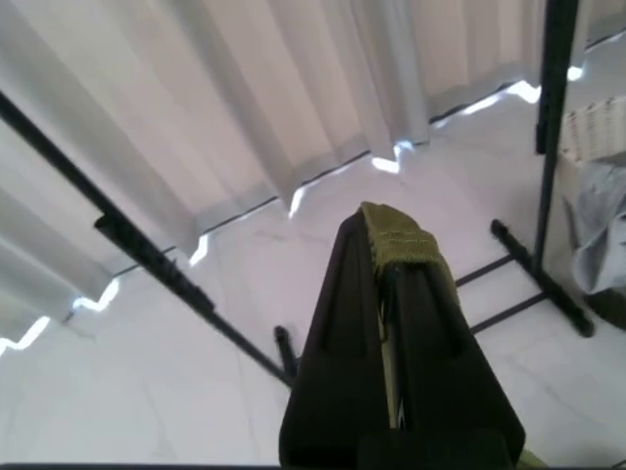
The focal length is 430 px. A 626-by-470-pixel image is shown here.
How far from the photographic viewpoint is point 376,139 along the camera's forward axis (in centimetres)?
152.2

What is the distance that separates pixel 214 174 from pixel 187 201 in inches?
6.04

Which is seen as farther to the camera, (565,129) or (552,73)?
(565,129)

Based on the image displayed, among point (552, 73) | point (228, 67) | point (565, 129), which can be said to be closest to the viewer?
point (552, 73)

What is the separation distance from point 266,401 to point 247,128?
82.3 centimetres

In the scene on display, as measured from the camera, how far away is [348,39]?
4.129 feet

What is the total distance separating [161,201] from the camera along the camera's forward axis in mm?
1487

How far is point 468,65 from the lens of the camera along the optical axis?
1485 millimetres

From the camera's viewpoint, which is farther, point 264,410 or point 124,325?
point 124,325

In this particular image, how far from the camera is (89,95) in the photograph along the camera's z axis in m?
1.222

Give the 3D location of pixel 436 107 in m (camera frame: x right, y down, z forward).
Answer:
(0.472, -0.483, 1.576)

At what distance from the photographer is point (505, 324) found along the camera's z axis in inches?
41.85

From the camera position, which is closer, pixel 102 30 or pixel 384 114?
pixel 102 30

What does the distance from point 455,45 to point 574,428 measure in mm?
1201

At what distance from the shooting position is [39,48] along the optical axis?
110.4cm

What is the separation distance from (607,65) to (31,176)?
2.026 metres

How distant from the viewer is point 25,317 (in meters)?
1.626

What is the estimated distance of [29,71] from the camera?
110.8 cm

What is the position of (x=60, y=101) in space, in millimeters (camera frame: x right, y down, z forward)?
(-681, -363, 1180)

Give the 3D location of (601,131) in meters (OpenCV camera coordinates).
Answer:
(0.616, -0.221, 0.855)

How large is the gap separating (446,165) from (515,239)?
0.424m

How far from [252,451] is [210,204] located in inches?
34.47

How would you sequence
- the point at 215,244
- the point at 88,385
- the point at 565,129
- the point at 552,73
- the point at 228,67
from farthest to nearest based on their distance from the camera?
1. the point at 215,244
2. the point at 88,385
3. the point at 228,67
4. the point at 565,129
5. the point at 552,73
